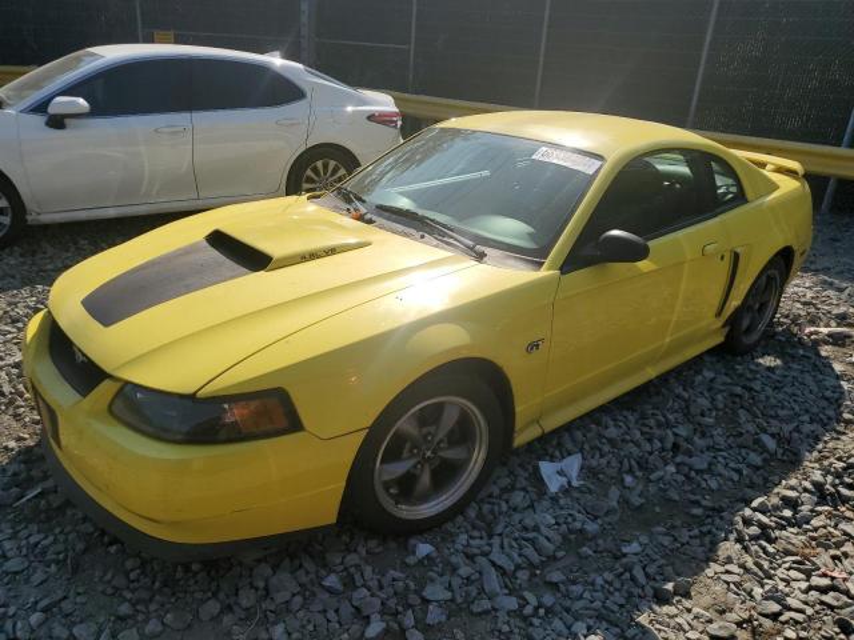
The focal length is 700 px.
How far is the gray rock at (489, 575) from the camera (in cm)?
269.3
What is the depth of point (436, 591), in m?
2.598
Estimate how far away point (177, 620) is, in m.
2.441
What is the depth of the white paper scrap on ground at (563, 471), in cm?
332.0
